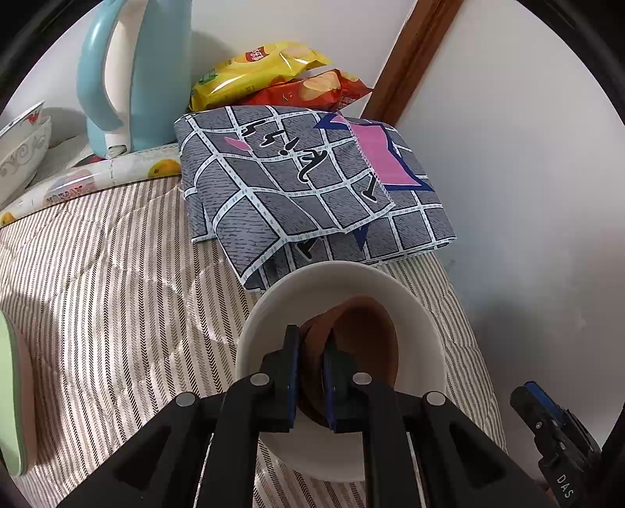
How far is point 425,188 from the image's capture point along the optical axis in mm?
242

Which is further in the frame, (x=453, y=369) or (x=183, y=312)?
(x=453, y=369)

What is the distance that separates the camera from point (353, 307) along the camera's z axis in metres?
0.121

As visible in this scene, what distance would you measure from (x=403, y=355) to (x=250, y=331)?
10.1 cm

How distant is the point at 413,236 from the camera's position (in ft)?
0.743

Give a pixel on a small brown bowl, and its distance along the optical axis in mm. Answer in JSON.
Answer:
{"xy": [370, 336], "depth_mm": 127}

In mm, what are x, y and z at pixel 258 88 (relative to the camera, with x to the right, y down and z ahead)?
(-62, -226, 228)

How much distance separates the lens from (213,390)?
13.2 centimetres

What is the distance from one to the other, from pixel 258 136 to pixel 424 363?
0.726 feet

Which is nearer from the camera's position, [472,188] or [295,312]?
[295,312]

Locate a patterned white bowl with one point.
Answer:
(20, 156)

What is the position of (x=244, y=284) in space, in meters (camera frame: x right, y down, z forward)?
(-0.037, 0.008, 0.136)

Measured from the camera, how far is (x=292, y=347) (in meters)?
0.095

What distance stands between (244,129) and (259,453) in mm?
251

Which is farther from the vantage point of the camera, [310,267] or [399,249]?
[399,249]

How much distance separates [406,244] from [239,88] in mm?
268

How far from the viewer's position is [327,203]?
0.200 meters

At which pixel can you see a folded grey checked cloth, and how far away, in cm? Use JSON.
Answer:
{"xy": [312, 188], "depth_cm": 19.8}

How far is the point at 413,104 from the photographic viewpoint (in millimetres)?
349

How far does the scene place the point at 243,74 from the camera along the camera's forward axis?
8.35 inches

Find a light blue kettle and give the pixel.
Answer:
(132, 74)
